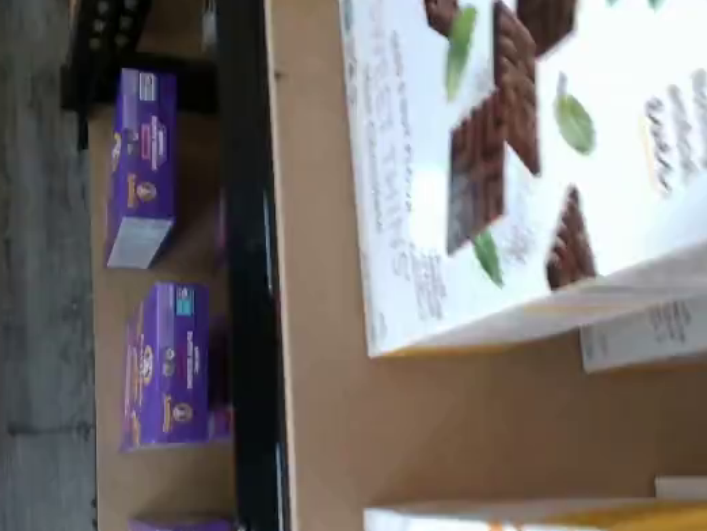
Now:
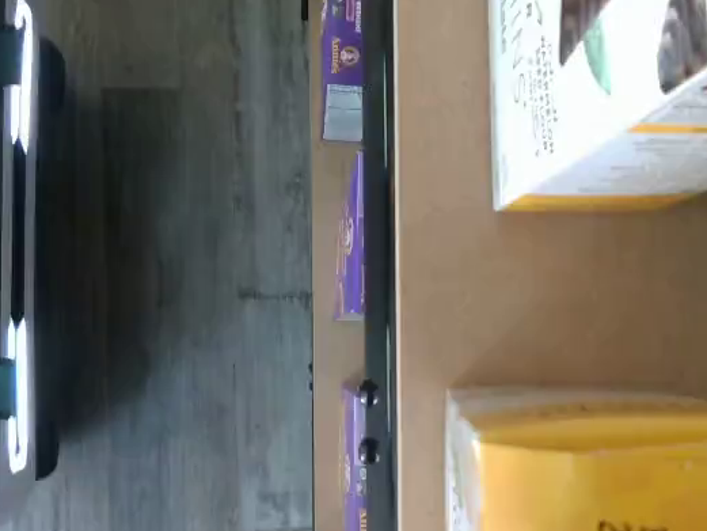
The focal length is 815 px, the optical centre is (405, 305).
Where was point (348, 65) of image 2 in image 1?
[144, 200]
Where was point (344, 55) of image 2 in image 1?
[140, 190]
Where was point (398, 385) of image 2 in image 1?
[297, 516]
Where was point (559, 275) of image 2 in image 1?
[425, 408]
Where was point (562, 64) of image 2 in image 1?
[449, 254]
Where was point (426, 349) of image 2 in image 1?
[321, 482]
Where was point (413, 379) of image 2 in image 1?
[311, 510]
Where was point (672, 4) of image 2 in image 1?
[558, 235]
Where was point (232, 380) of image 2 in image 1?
[1, 526]
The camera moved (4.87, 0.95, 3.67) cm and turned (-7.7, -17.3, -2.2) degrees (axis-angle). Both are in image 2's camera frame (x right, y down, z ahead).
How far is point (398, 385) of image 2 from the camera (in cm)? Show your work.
Same point in image 1: (297, 516)
Lens distortion: small
With the camera's turn undone = (297, 516) rotated by (7.7, 17.3, 2.2) degrees = (539, 403)
Shift in x = 539 - 398 = 141 px
Pixels from centre = 539 - 405 = 134 px
Depth = (focal length · move right - pixels from centre · move ahead) / shift = (815 · 4.87 - 134 · 3.67) / 141 = (3969.05 - 491.78) / 141 = 3477.27 / 141 = 24.7 cm
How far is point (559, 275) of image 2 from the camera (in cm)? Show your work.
Same point in image 1: (425, 408)
Lens distortion: small
With the camera's turn undone = (425, 408) rotated by (7.7, 17.3, 2.2) degrees = (678, 305)
Shift in x = 678 - 559 = 119 px
Pixels from centre = 678 - 405 = 273 px
Depth = (focal length · move right - pixels from centre · move ahead) / shift = (815 · 4.87 - 273 · 3.67) / 119 = (3969.05 - 1001.91) / 119 = 2967.14 / 119 = 24.9 cm
